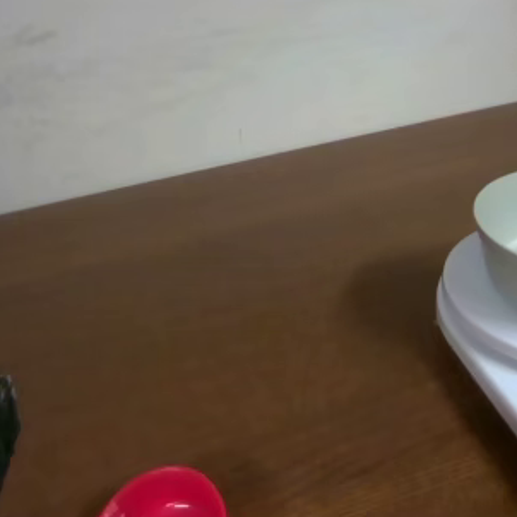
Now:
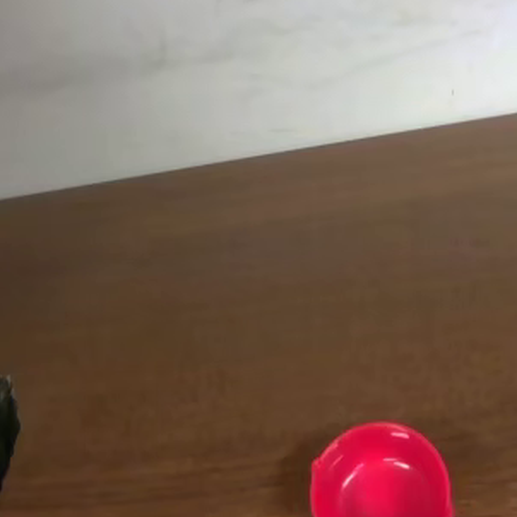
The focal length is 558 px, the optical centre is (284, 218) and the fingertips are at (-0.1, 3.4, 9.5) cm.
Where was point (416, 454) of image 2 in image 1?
[198, 493]
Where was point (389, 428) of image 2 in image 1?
[172, 472]
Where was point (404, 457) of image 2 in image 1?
[187, 499]
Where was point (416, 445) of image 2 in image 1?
[198, 485]
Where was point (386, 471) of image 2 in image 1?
[170, 516]
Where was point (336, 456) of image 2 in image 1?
[119, 515]
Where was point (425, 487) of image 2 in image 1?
out of view
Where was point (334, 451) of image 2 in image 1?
[117, 509]
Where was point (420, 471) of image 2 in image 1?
[202, 509]
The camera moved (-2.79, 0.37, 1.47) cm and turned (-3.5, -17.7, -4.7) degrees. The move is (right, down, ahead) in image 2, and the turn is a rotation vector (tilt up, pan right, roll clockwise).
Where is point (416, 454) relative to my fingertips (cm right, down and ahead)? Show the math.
Match in image 1: (198, 493)
Lens distortion: small
Corrected for the turn = (198, 493) rotated by (3.5, 17.7, 4.7) degrees = (351, 450)
Shift in x = 351 - 416 = -65 px
Pixels from centre = 351 - 284 = 67 px
Depth = (focal length * move right - pixels from centre * move ahead) / shift = (558 * (-2.79) - 67 * 1.47) / (-65) = (-1556.82 - 98.49) / (-65) = -1655.31 / (-65) = 25.5 cm
Right of the camera = (x - centre x) * depth / focal length = (416 - 284) * 25.5 / 558 = 6.0 cm
Down from the camera = (y - centre y) * depth / focal length = (454 - 218) * 25.5 / 558 = 10.8 cm
From the fingertips = (right, down, depth) - fingertips = (6.0, 10.8, 25.5) - (-0.1, 3.4, 9.5) = (6.1, 7.4, 16.0) cm
Between the fingers? no
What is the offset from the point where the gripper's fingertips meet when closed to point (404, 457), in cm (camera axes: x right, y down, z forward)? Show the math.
Match in image 1: (187, 499)
Lens distortion: small
Corrected for the turn = (187, 499) rotated by (3.5, 17.7, 4.7) degrees = (340, 453)
Shift in x = 340 - 404 = -64 px
Pixels from centre = 340 - 284 = 56 px
Depth = (focal length * move right - pixels from centre * move ahead) / shift = (558 * (-2.79) - 56 * 1.47) / (-64) = (-1556.82 - 82.32) / (-64) = -1639.14 / (-64) = 25.6 cm
Right of the camera = (x - centre x) * depth / focal length = (404 - 284) * 25.6 / 558 = 5.5 cm
Down from the camera = (y - centre y) * depth / focal length = (457 - 218) * 25.6 / 558 = 11.0 cm
From the fingertips = (right, down, depth) - fingertips = (5.5, 11.0, 25.6) - (-0.1, 3.4, 9.5) = (5.6, 7.6, 16.1) cm
Between the fingers? no
